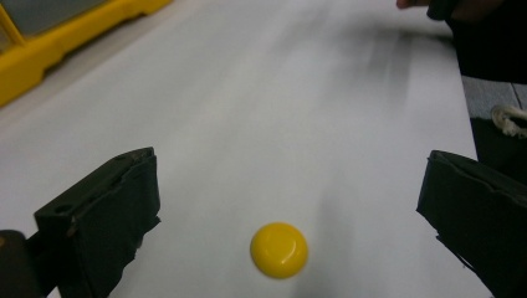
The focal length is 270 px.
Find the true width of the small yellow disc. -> Roughly 2.9 cm.
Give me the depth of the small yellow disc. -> Roughly 13.8 cm.
